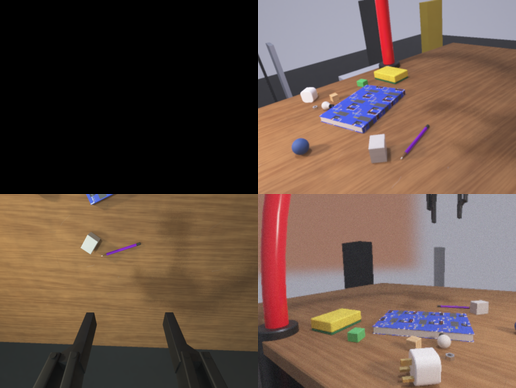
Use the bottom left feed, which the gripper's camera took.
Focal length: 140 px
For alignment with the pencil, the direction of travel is left.
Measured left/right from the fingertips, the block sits 9.7 cm left.
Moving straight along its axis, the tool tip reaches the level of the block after 24.6 cm.
